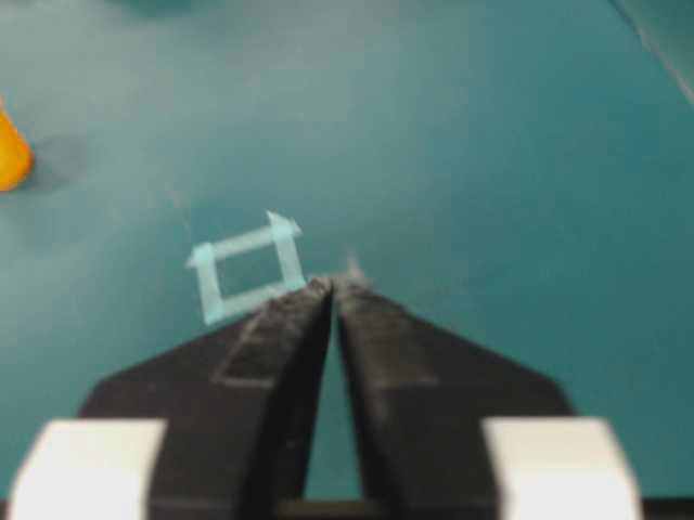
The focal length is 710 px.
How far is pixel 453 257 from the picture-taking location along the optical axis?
1.433 feet

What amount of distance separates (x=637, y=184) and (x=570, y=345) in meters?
0.13

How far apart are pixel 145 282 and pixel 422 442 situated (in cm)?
40.3

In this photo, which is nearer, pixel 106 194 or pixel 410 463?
pixel 410 463

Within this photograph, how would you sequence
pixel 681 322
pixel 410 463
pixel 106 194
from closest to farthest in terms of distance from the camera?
pixel 410 463 → pixel 681 322 → pixel 106 194

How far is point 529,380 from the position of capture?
88 millimetres

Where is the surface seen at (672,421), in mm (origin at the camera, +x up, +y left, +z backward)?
(-78, -169, -359)

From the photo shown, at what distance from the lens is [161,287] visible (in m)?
0.45

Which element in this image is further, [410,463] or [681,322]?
[681,322]

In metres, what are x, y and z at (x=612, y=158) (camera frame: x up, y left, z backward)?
(0.073, -0.178, -0.465)

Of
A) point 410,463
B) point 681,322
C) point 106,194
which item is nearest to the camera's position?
point 410,463

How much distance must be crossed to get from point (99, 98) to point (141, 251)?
173 mm

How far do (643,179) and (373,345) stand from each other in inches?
15.76

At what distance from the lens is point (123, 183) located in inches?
20.13

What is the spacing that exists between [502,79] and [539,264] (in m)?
0.16

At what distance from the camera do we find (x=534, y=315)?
1.333 feet

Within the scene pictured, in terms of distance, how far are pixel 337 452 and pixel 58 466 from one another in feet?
1.04

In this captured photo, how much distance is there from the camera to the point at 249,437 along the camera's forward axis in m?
0.08

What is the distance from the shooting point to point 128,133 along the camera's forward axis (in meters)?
0.54

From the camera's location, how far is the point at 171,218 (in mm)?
486

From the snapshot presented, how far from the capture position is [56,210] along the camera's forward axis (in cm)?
50.4

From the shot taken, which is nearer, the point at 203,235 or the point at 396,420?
the point at 396,420

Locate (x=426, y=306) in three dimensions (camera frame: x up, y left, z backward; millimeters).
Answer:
(-22, -51, -421)
